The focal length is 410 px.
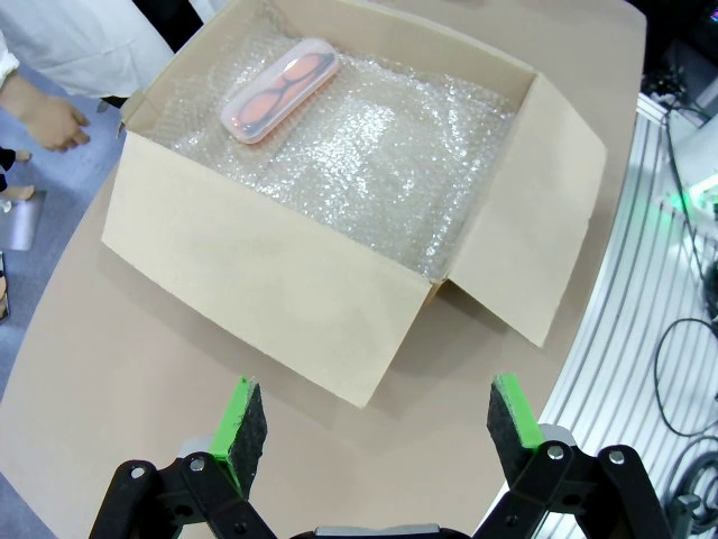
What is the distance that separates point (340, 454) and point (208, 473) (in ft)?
1.037

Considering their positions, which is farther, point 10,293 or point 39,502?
point 10,293

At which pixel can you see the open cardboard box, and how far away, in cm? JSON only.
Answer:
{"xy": [257, 285], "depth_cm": 34.5}

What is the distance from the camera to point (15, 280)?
1.434 metres

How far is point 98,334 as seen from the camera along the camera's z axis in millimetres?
415

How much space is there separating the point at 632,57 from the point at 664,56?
1.356m

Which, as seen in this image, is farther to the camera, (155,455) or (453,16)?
(453,16)

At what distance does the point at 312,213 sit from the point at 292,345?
5.81 inches

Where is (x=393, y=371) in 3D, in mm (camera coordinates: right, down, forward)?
(34, 94, 393)

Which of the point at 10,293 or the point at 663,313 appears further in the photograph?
the point at 10,293

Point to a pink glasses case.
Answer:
[278, 90]

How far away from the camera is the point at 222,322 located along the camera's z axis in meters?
0.363

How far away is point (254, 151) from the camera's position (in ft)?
1.454

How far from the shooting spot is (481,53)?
37.2 cm

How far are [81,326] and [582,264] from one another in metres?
0.596

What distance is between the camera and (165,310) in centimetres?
41.8

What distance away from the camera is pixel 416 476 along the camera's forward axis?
1.203ft

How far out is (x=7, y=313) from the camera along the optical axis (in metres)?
1.391

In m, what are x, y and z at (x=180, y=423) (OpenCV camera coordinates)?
(-0.191, 0.159, 0.389)
